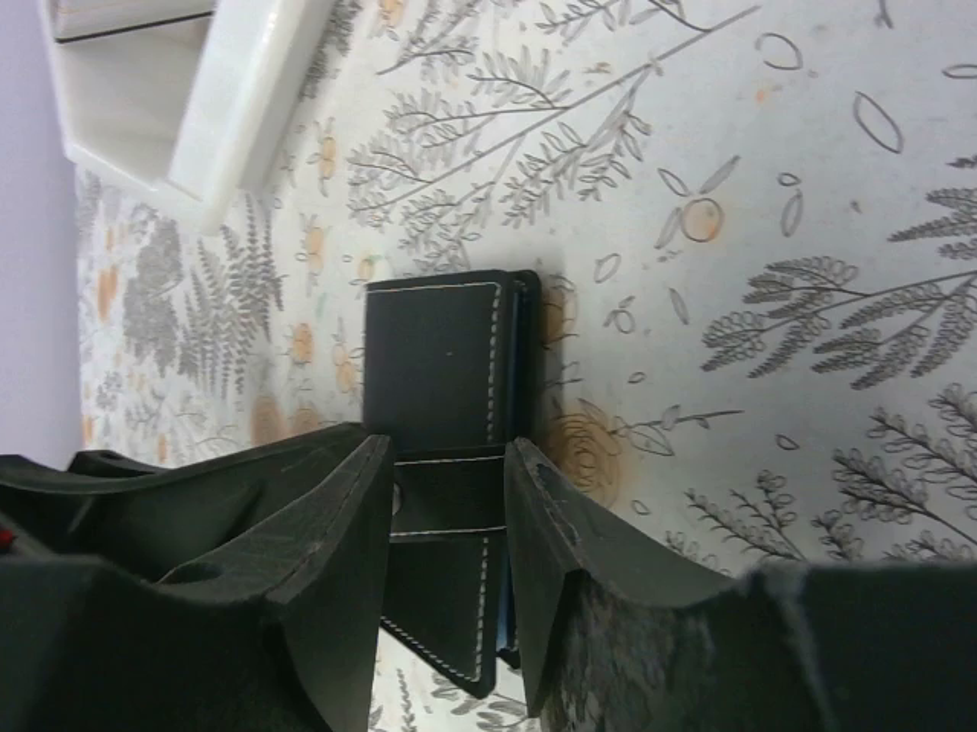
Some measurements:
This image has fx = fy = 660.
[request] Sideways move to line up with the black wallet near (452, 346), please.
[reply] 0.1 cm right
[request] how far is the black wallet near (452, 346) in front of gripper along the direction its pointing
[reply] roughly 3.5 cm
